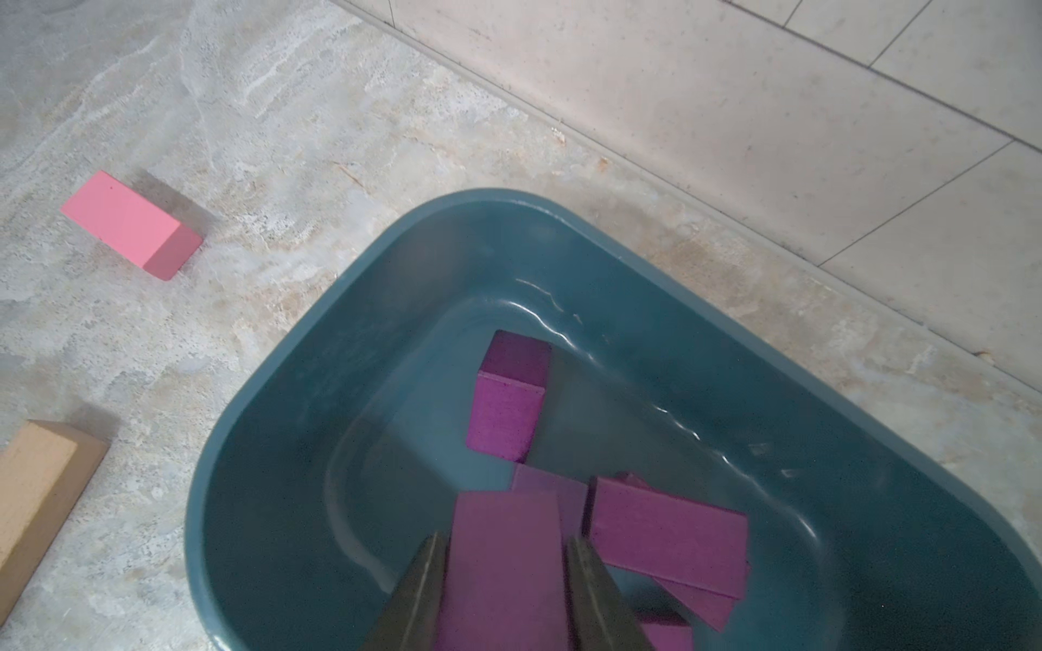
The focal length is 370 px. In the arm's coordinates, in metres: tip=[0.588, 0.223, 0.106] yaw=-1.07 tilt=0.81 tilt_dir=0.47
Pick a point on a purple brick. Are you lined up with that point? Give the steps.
Purple brick: at (505, 586)
Going straight down, the gripper lands at: (512, 543)
Error right in the image ≈ -0.002 m
Error up in the image ≈ -0.004 m
Image right, in the arm's axes = (cos(yaw), sin(yaw)) = (cos(-1.07), sin(-1.07)) = (0.480, -0.877)
Image up, in the arm's axes = (-sin(yaw), cos(yaw)) = (0.877, 0.480)
Move = error right × image right + error up × image up = -0.002 × (0.480, -0.877) + (-0.004) × (0.877, 0.480) = (-0.004, 0.000) m
Target = tip + move = (0.588, 0.223) + (-0.004, 0.000) = (0.584, 0.223) m
Length of the move = √((-0.004)² + 0.000²) = 0.004 m
Lined up (within 0.02 m)? 0.004 < 0.02, so yes
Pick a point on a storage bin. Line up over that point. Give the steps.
Storage bin: at (315, 366)
Going straight down, the gripper lands at: (512, 543)
Error right in the image ≈ -0.073 m
Error up in the image ≈ 0.050 m
Image right, in the arm's axes = (cos(yaw), sin(yaw)) = (cos(-1.07), sin(-1.07)) = (0.480, -0.877)
Image up, in the arm's axes = (-sin(yaw), cos(yaw)) = (0.877, 0.480)
Move = error right × image right + error up × image up = -0.073 × (0.480, -0.877) + 0.050 × (0.877, 0.480) = (0.009, 0.088) m
Target = tip + move = (0.588, 0.223) + (0.009, 0.088) = (0.597, 0.311) m
Length of the move = √(0.009² + 0.088²) = 0.088 m
Already lined up (within 0.02 m)? 0.088 ≥ 0.02, so no
